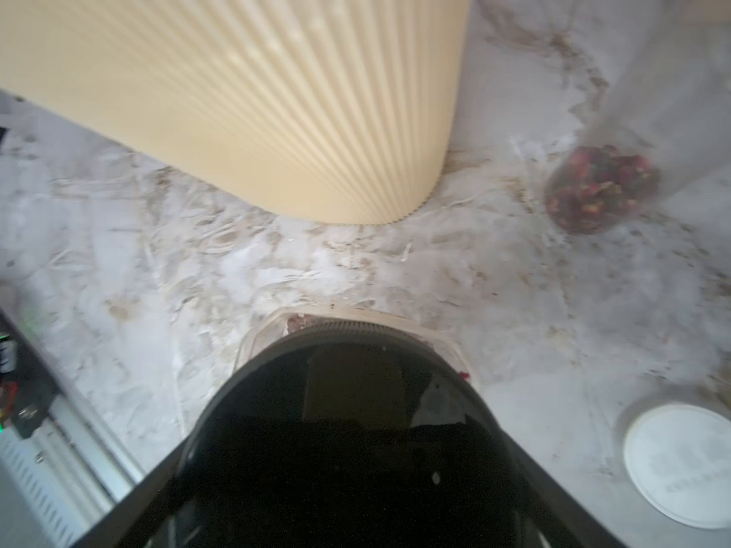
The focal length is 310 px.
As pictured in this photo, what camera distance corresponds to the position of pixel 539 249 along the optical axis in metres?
0.238

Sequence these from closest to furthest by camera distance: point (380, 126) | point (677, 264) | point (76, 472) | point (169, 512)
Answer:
1. point (169, 512)
2. point (380, 126)
3. point (677, 264)
4. point (76, 472)

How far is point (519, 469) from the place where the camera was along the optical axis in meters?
0.071

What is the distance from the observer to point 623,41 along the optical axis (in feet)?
0.795

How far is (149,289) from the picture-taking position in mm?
325

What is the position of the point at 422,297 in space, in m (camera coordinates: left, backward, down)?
(-0.046, -0.254, 0.018)

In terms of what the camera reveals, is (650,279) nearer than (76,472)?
Yes

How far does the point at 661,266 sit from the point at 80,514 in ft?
1.864

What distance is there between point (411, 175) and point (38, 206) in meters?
0.518

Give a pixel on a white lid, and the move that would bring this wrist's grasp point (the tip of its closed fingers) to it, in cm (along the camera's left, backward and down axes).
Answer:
[693, 461], offset (-19.6, -9.6, 5.2)

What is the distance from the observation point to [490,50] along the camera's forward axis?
26.5cm

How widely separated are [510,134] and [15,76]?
287 millimetres

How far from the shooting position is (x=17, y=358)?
0.346 m

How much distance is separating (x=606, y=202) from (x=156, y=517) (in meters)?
0.237

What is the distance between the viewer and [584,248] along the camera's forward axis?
0.231 meters

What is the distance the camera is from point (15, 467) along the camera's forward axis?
34.1cm

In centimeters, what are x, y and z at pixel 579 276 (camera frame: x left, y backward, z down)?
(-15.2, -23.0, 0.1)

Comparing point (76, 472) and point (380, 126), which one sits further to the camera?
point (76, 472)
